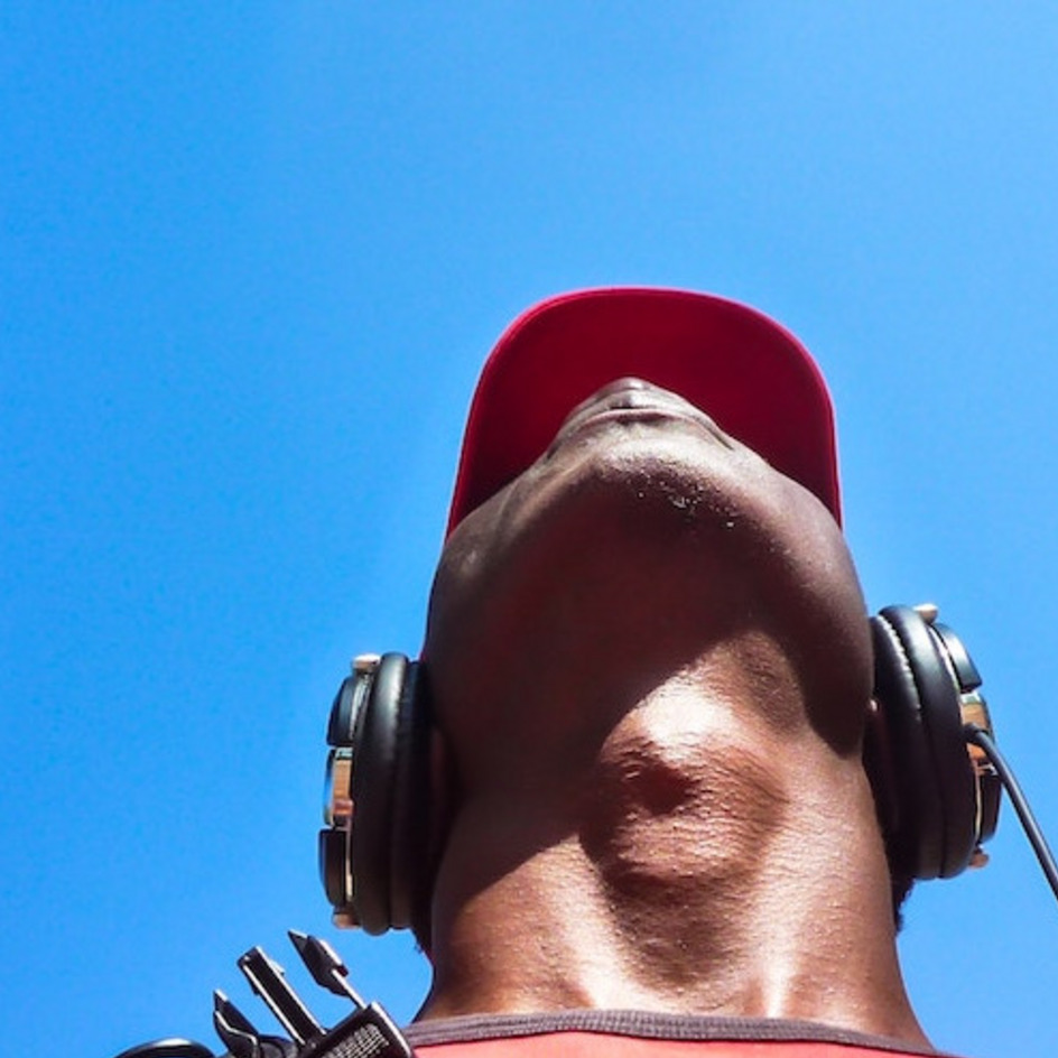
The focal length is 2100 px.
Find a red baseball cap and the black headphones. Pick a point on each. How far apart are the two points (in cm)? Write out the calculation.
Red baseball cap: at (655, 354), depth ≈ 85.5 cm
Black headphones: at (899, 767), depth ≈ 69.6 cm
Gap across the image ≈ 18.0 cm
Depth gap = 85.5 − 69.6 = 15.9 cm
Straight-line distance = √(gap across the image² + depth gap²) = √(18.0² + 15.9²) = 24.0 cm
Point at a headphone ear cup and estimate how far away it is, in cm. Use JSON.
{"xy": [374, 794], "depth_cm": 67.2}
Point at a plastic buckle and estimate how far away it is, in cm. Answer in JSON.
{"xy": [322, 1056], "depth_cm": 52.0}
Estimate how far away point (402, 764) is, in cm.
67.5
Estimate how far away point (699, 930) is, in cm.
62.5
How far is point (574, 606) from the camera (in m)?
0.69
